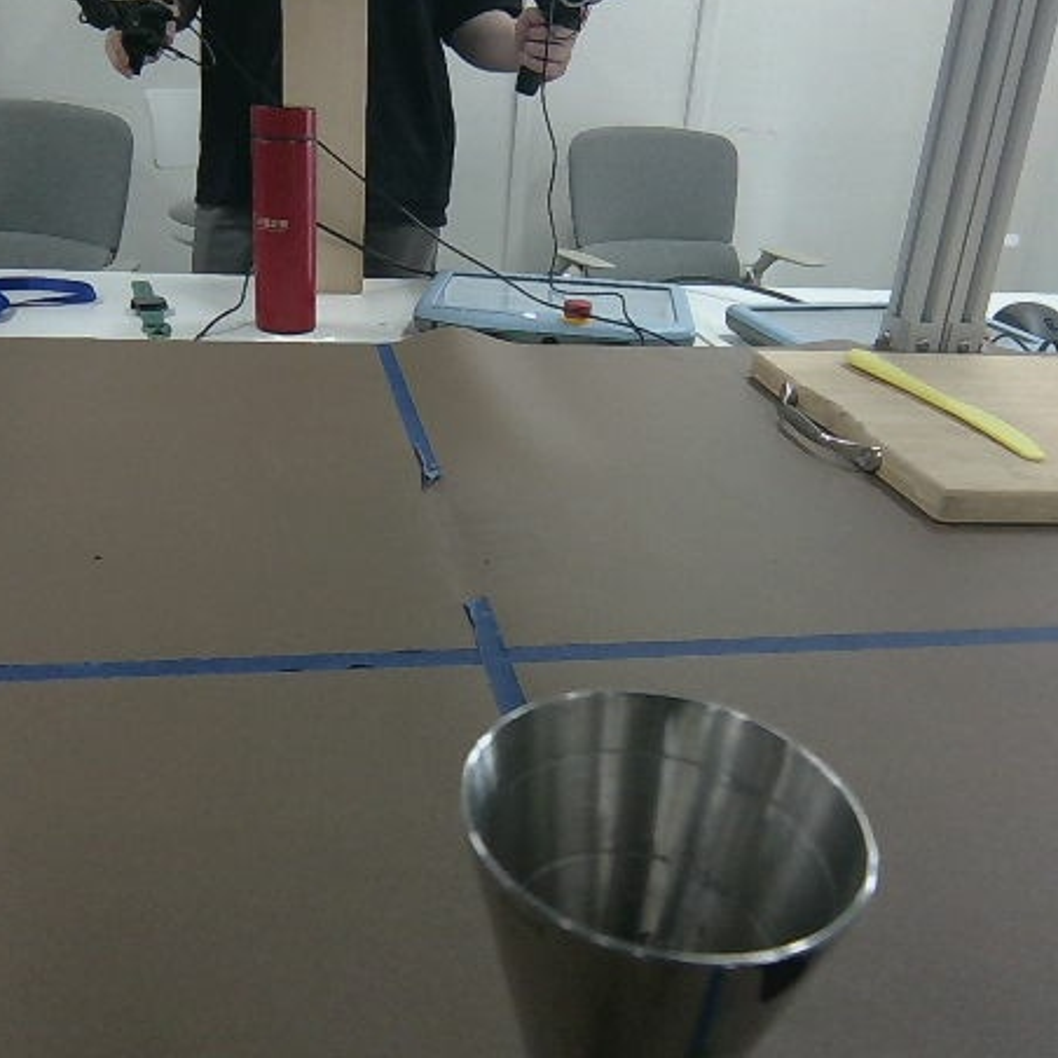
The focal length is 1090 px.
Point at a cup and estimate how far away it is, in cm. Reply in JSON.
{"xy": [675, 857], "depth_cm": 15.1}
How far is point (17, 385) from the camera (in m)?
0.623
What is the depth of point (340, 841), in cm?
29.2
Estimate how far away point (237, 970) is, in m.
0.250
